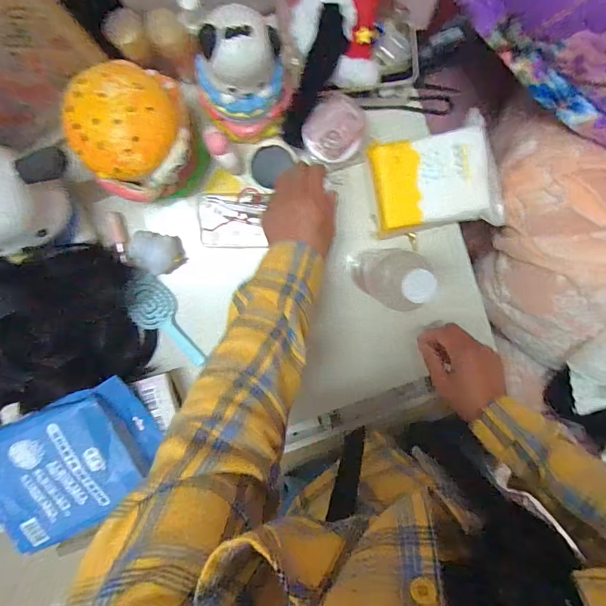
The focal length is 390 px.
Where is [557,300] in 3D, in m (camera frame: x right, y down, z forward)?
(0.327, -0.003, 0.504)

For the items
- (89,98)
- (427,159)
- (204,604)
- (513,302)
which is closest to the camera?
(204,604)

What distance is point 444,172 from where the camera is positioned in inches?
19.79

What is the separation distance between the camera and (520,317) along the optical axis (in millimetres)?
556

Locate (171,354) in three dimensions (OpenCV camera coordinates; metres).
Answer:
(-0.192, 0.075, 0.573)

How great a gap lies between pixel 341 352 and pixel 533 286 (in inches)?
10.94

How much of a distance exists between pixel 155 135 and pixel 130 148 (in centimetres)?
2.8

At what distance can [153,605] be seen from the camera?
202 millimetres

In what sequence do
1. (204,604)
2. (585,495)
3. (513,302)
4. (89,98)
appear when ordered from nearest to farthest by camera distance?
1. (204,604)
2. (585,495)
3. (89,98)
4. (513,302)

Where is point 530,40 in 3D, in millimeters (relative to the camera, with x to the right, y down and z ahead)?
(245, -282, 422)

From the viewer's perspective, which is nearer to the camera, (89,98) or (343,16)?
(89,98)

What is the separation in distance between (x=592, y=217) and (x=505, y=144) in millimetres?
169

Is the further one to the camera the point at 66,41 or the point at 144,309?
the point at 144,309

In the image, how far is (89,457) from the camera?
0.473 meters

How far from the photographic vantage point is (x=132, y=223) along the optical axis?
568 millimetres

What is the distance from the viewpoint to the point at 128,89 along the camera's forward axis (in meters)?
0.397

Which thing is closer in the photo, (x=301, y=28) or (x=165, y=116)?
(x=165, y=116)

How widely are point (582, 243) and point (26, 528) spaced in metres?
0.766

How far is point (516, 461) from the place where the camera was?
0.388 meters

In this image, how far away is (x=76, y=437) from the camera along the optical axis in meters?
0.476

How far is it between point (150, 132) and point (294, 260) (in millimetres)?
197

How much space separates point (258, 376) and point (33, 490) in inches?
13.69

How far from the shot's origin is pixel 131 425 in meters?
0.516
